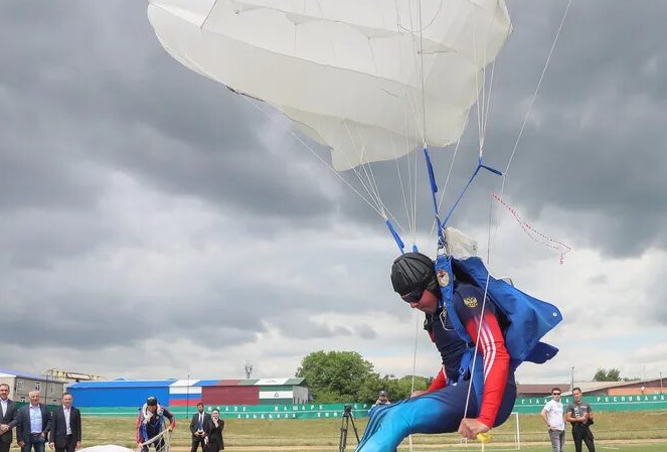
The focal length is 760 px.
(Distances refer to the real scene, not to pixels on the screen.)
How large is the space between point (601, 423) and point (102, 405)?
5144 centimetres

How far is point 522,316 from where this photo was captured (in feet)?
16.7

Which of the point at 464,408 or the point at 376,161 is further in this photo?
the point at 376,161

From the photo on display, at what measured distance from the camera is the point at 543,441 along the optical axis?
32771mm

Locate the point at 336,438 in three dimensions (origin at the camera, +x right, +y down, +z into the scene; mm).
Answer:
(159, 11291, 40027)

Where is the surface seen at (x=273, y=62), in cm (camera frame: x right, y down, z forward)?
(-55, -147, 694)

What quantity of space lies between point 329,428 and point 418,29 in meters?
41.0

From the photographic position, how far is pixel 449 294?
5.11m

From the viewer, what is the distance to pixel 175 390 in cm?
7790

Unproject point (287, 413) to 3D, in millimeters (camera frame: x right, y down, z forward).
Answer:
(-3205, 12957, 52142)

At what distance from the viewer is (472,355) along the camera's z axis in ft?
16.8

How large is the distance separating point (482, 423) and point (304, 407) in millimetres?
50060

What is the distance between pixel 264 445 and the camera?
35.7 meters

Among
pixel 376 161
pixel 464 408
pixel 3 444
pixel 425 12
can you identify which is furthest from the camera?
pixel 3 444

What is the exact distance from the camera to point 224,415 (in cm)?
5570

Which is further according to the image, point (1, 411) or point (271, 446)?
point (271, 446)

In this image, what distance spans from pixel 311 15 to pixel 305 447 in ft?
98.6

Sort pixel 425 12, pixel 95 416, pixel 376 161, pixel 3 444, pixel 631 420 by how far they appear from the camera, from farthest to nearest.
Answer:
pixel 95 416
pixel 631 420
pixel 3 444
pixel 376 161
pixel 425 12

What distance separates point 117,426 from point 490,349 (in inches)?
1645

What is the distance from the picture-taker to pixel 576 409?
45.6 feet

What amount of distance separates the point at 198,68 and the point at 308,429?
40.7 metres

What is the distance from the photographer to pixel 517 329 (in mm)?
5099

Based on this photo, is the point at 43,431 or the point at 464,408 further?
the point at 43,431
